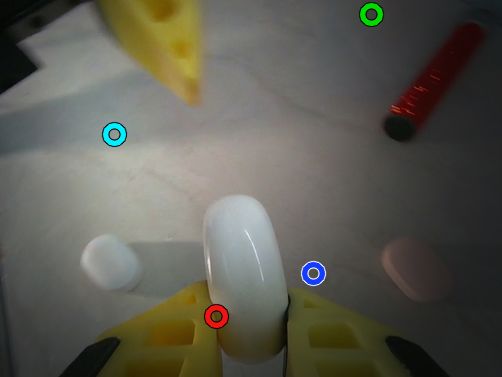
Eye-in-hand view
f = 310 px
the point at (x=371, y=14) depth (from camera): 467 millimeters
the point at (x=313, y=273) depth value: 293 millimeters
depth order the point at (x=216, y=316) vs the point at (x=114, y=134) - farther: The point at (x=114, y=134)
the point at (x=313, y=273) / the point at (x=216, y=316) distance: 233 millimeters
